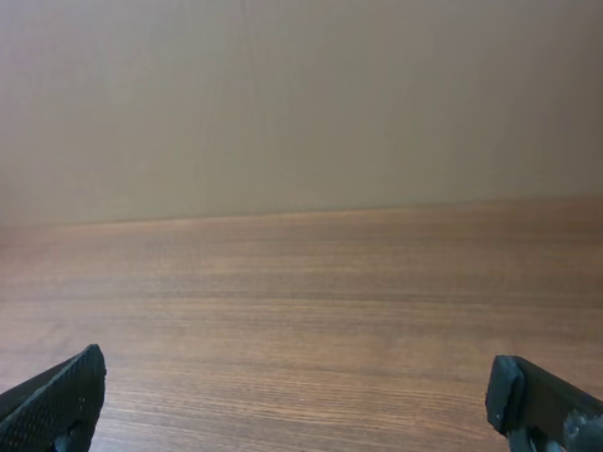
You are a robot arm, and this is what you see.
Quick one: depth of pixel (420, 143)? Measure in millimetres.
=> 578
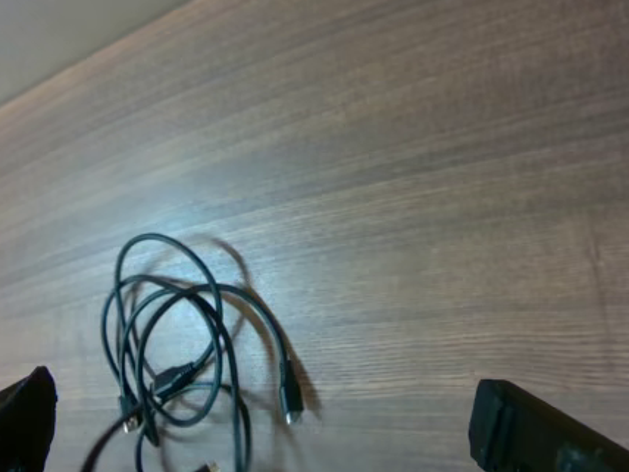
Quick one: depth of pixel (415, 8)? Measure in millimetres.
=> 363
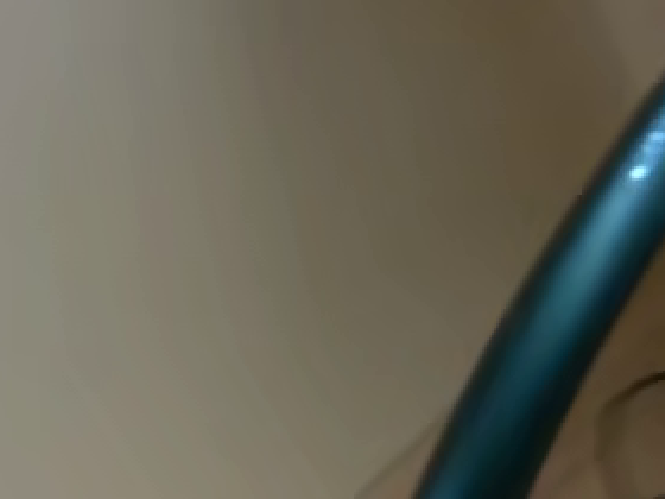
Quick one: depth of pixel (364, 321)? Measure in millimetres.
=> 613
